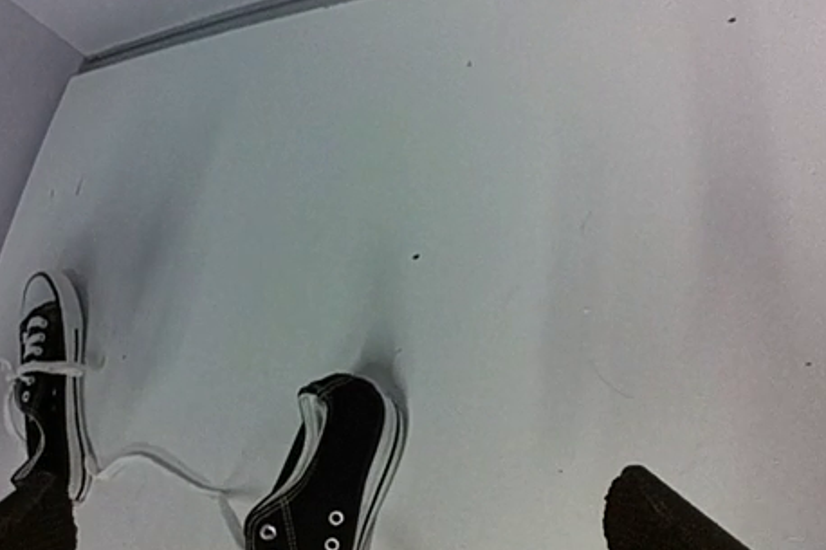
1. Report fingertip-to-shoe at [307, 534] range. (in centimetres) No need to be exact.
about 29 centimeters
